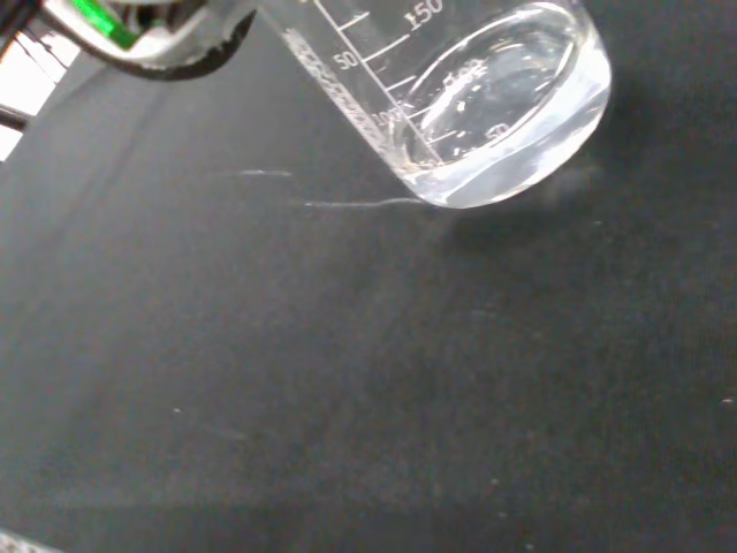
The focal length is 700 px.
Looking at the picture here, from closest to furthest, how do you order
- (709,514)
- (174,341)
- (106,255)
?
(709,514)
(174,341)
(106,255)

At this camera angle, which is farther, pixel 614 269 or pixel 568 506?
pixel 614 269

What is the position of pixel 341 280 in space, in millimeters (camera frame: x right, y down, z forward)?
(-9, 1, 210)

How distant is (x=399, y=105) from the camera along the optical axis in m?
0.174

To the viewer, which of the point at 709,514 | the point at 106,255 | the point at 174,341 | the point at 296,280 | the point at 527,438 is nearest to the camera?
the point at 709,514

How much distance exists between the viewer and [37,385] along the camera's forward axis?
300mm

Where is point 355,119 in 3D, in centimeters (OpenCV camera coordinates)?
(-0.4, -4.1, 18.3)

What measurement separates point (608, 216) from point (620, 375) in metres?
0.042

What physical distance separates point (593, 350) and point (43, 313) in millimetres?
286

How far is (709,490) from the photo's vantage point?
115 mm

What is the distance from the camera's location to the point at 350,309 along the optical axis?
199 millimetres

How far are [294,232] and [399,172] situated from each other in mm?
62

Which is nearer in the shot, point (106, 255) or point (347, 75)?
point (347, 75)

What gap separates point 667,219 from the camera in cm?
15.1

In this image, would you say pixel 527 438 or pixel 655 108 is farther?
pixel 655 108

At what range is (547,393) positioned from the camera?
5.66 inches

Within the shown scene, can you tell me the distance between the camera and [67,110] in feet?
1.877

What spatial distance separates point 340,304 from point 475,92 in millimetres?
70

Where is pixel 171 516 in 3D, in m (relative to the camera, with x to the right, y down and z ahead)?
(-0.055, 0.066, 0.195)

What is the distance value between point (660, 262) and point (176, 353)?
163 mm

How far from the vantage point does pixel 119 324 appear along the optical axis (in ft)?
0.937

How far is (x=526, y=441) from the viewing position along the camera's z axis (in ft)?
0.460

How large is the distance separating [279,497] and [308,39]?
110 mm
